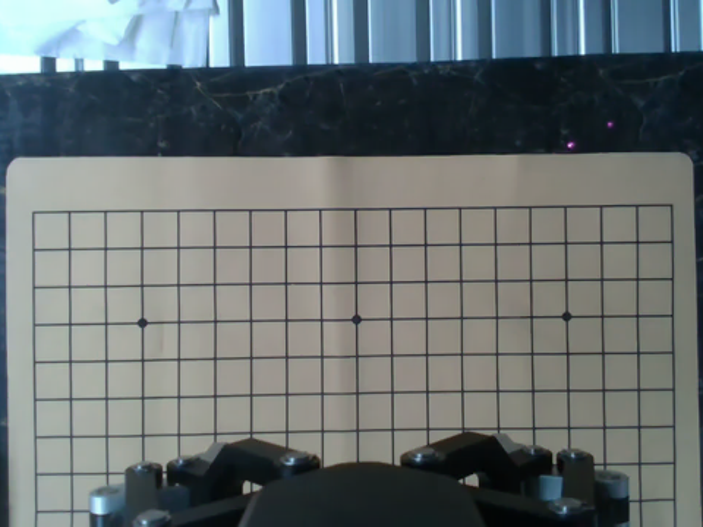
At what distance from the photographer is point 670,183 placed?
423mm

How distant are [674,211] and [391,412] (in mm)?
224

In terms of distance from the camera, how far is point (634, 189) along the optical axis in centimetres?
42.3

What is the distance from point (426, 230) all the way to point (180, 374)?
0.182m

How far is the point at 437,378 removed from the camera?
0.425 metres

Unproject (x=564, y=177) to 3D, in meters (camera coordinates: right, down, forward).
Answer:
(0.138, -0.055, 0.424)

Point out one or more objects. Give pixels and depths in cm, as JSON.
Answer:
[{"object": "board", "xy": [337, 185], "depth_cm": 42.5}]

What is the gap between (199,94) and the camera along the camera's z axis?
1.400 feet

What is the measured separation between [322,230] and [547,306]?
15.3 cm

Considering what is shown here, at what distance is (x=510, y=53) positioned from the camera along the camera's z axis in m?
0.425

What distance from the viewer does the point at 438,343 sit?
1.392ft

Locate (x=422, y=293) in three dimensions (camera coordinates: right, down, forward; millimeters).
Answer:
(46, 19, 425)

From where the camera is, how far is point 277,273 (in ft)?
1.397

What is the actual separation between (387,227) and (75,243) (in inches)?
7.82

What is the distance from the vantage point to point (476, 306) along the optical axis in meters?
0.424
